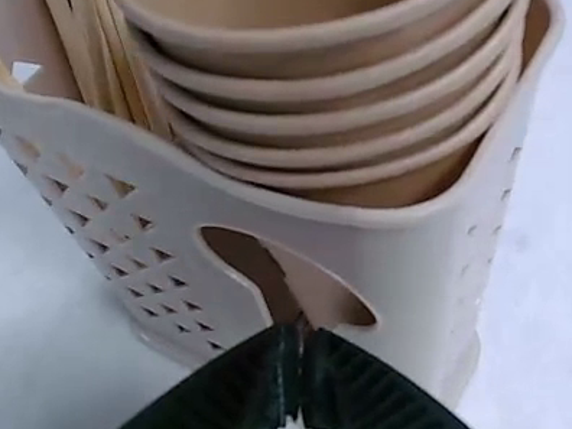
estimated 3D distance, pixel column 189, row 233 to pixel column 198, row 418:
2.7 inches
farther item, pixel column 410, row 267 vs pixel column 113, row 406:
pixel column 113, row 406
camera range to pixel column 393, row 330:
6.0 inches
